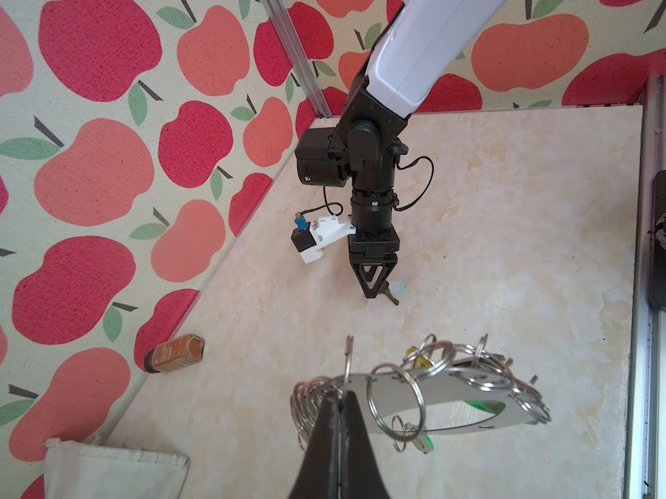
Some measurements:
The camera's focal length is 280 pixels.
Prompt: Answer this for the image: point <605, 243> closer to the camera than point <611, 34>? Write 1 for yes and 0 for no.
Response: 1

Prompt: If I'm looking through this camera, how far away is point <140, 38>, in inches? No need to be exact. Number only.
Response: 20

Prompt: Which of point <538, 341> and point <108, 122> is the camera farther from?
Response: point <108, 122>

